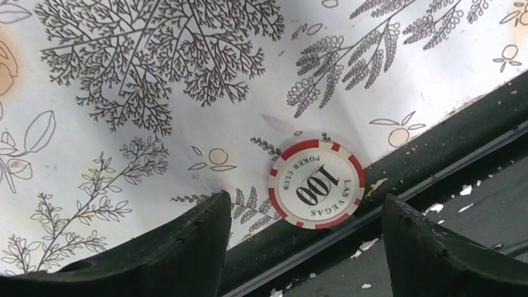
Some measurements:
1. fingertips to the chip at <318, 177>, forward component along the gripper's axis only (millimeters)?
around 7 millimetres
